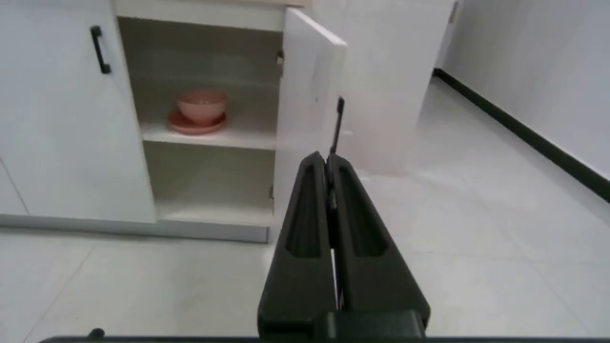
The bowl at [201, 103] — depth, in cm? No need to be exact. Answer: 93 centimetres
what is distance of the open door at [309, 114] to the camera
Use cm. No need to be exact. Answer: 48 centimetres
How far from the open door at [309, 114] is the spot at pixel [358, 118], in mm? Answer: 1006 millimetres
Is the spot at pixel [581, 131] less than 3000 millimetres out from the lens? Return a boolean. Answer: true
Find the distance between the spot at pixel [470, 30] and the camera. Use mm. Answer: 2328 millimetres
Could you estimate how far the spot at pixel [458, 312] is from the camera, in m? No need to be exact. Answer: 0.92 metres
